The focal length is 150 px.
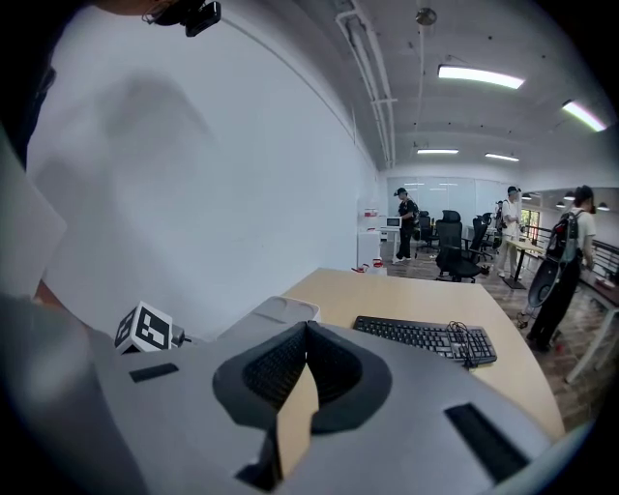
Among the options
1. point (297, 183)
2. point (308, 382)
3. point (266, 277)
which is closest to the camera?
point (308, 382)

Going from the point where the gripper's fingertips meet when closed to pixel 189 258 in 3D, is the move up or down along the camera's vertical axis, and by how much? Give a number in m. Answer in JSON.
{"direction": "up", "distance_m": 0.029}

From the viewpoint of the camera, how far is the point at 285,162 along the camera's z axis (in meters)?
0.629

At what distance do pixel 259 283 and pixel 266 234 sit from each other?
19.8 centimetres

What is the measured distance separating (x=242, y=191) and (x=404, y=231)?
3331 mm

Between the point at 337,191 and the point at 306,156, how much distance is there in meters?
0.515

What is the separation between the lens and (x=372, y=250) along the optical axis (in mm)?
1829

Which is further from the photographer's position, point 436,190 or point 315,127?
point 436,190

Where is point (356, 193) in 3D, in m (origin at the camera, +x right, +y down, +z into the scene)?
(0.611, -0.723, 1.776)

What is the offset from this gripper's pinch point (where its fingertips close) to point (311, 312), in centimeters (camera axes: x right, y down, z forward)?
(1.5, 13.0, 29.7)

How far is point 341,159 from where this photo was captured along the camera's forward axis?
4.209ft

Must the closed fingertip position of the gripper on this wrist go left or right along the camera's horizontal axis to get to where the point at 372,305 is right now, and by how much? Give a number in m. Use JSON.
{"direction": "right", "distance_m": 0.259}

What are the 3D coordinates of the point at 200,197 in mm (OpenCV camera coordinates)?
(-301, -144, 339)

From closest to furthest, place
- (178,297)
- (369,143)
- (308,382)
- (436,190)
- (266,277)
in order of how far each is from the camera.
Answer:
(308,382) < (178,297) < (266,277) < (369,143) < (436,190)

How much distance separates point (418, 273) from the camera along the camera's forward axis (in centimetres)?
231.5

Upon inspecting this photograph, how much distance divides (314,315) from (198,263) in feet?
1.174

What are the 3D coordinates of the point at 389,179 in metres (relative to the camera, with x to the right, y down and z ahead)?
(2.483, -2.185, 3.954)

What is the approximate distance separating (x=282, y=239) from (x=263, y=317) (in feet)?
1.192

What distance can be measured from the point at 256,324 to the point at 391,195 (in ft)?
16.383

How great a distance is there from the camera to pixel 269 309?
1.396 ft

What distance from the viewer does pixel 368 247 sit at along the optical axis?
6.055 ft

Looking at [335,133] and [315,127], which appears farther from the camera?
[335,133]

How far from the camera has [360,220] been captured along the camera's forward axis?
183.1cm

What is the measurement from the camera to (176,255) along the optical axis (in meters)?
0.298

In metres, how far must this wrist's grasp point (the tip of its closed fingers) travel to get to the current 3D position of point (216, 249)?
0.399

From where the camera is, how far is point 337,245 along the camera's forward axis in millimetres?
1268
